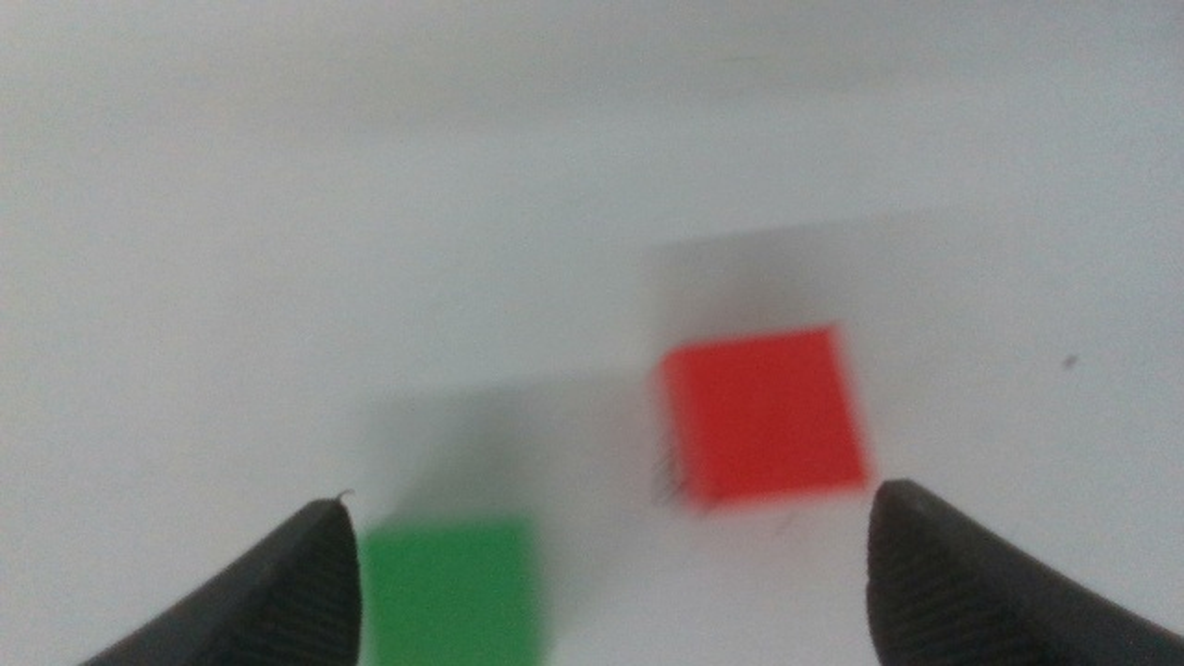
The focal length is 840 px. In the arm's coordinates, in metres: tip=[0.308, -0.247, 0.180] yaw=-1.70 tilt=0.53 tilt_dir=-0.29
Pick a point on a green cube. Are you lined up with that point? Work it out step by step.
Green cube: pixel (450, 592)
Where the gripper would land: (564, 505)
Gap right in the picture ≈ -0.035 m
Gap up in the picture ≈ -0.022 m
Picture right, in the arm's axes = (cos(yaw), sin(yaw)) = (cos(-1.70), sin(-1.70)) = (-0.129, -0.992)
Picture up, in the arm's axes = (-sin(yaw), cos(yaw)) = (0.992, -0.129)
Move = gap right * picture right + gap up * picture up = -0.035 * (-0.129, -0.992) + (-0.022) * (0.992, -0.129) = (-0.017, 0.038) m
Target = tip + move = (0.308, -0.247) + (-0.017, 0.038) = (0.291, -0.209) m
Distance to move = sqrt((-0.017)^2 + 0.038^2) = 0.042 m
Lined up (within 0.02 m)? 0.042 >= 0.02, so no
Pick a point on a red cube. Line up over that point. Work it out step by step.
Red cube: pixel (763, 409)
Where the gripper would land: (564, 505)
Gap right in the picture ≈ 0.056 m
Gap up in the picture ≈ 0.027 m
Picture right, in the arm's axes = (cos(yaw), sin(yaw)) = (cos(-1.70), sin(-1.70)) = (-0.129, -0.992)
Picture up, in the arm's axes = (-sin(yaw), cos(yaw)) = (0.992, -0.129)
Move = gap right * picture right + gap up * picture up = 0.056 * (-0.129, -0.992) + 0.027 * (0.992, -0.129) = (0.020, -0.059) m
Target = tip + move = (0.308, -0.247) + (0.020, -0.059) = (0.328, -0.306) m
Distance to move = sqrt(0.020^2 + (-0.059)^2) = 0.062 m
Lined up before moving (within 0.02 m)? 0.062 >= 0.02, so no
